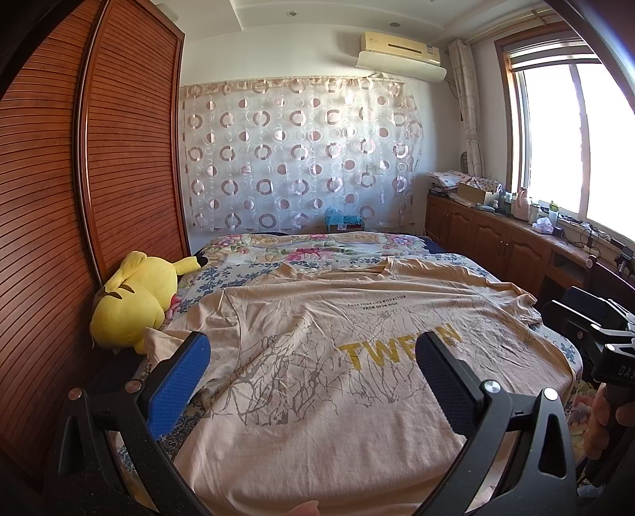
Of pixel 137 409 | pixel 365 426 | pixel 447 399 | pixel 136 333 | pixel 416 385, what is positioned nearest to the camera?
pixel 137 409

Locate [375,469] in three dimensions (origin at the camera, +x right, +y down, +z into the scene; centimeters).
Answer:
(5.2, 16.5, 14.4)

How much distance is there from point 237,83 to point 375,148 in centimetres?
134.6

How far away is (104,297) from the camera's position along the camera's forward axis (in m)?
0.488

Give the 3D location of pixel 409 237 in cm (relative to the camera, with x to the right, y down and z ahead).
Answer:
(64.7, -19.3, 152.9)

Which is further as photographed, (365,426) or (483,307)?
(483,307)

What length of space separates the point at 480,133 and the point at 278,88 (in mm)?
1823

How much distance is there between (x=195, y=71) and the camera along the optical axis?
150.8cm

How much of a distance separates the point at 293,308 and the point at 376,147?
1.975 meters

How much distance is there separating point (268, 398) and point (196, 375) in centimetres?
15.2

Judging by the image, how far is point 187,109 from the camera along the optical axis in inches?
63.85

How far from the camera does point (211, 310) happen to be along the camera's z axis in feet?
1.178

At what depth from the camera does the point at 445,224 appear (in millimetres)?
1867

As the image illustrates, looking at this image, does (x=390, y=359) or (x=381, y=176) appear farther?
(x=381, y=176)

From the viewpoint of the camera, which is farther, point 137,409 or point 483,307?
point 483,307

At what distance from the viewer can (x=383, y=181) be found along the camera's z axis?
201.4 cm

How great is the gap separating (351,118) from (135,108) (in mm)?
1686

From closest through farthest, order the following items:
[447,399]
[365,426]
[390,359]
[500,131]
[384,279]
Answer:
[447,399], [365,426], [390,359], [384,279], [500,131]

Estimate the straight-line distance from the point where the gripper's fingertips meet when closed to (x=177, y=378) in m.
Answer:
0.075

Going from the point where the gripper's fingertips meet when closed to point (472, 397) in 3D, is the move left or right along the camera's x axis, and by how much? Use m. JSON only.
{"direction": "right", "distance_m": 0.051}

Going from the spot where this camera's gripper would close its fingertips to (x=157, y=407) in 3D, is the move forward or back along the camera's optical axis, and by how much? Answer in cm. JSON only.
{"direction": "back", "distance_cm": 7.3}

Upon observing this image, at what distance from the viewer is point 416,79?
163.7 cm

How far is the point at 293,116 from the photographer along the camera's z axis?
1.764 meters

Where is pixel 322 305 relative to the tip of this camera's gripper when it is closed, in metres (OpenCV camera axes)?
(0.018, 0.024, 0.245)

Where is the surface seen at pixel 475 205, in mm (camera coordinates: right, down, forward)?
(1242, -471, 1520)

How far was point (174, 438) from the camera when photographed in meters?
0.163

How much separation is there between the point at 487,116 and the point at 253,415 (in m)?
2.477
